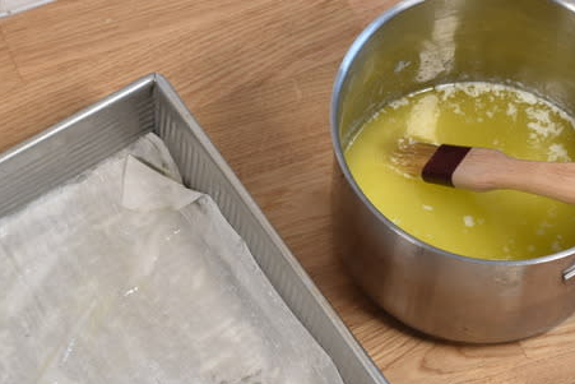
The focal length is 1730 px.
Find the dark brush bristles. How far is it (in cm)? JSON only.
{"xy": [429, 161], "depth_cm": 96.6}
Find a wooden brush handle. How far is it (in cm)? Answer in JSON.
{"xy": [553, 179], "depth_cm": 91.9}
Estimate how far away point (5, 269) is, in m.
1.00
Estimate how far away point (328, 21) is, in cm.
110.0
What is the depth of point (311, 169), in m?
1.05
